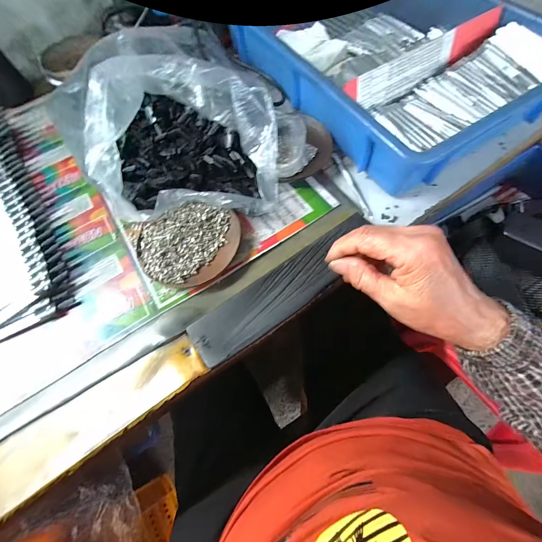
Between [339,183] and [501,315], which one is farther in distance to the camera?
[339,183]

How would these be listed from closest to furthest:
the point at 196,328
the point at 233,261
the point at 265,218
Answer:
the point at 196,328, the point at 233,261, the point at 265,218

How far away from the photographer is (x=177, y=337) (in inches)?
10.76

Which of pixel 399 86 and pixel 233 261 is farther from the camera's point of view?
pixel 399 86

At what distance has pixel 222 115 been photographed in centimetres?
30.1

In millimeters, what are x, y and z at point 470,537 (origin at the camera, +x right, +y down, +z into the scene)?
(123, 164, 168)

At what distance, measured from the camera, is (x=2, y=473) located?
235 mm

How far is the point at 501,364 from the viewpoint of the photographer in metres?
0.193

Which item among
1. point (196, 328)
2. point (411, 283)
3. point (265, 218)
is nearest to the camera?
point (411, 283)

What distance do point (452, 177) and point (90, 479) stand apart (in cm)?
73.4

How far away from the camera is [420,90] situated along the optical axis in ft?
1.155

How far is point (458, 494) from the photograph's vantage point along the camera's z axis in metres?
0.225

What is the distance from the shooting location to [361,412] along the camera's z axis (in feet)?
1.172

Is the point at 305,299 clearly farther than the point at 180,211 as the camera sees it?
No

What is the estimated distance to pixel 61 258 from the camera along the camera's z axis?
0.313 metres

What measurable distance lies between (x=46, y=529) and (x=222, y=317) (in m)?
0.476

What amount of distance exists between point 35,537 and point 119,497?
133 millimetres

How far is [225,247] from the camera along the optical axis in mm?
308

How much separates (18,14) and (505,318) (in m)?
0.762

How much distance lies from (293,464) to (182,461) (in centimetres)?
16.8

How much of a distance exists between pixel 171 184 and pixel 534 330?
35.7 centimetres

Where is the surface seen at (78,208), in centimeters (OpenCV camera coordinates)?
(-25.1, -8.2, 35.7)

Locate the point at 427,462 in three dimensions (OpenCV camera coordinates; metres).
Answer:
(0.154, 0.189, 0.271)
